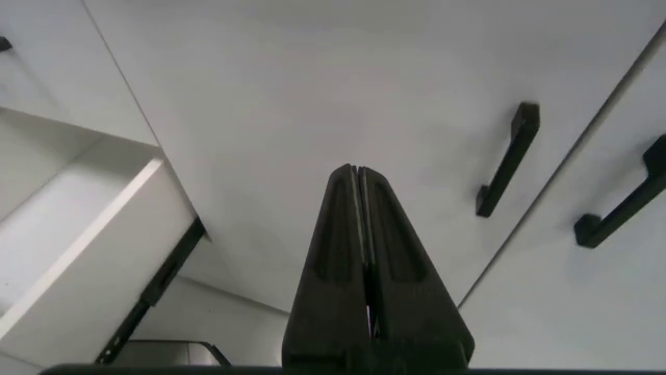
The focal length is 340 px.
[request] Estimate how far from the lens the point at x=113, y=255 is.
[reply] Approx. 40.6 cm.
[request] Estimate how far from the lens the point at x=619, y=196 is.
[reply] Approx. 24.1 cm.
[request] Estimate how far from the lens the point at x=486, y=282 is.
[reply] Approx. 38.2 cm.
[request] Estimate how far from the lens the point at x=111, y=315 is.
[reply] Approx. 42.4 cm.
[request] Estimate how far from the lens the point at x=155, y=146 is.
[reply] Approx. 40.5 cm.
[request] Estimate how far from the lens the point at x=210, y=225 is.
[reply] Approx. 52.8 cm.
